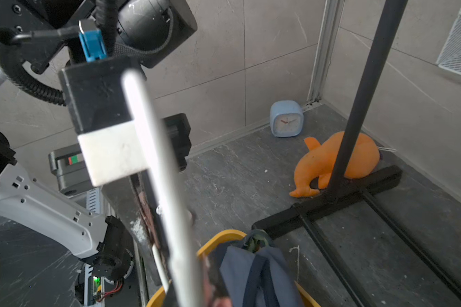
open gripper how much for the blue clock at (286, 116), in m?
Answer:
Looks like 0.094m.
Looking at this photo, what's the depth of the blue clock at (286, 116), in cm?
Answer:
Close to 67.9cm.
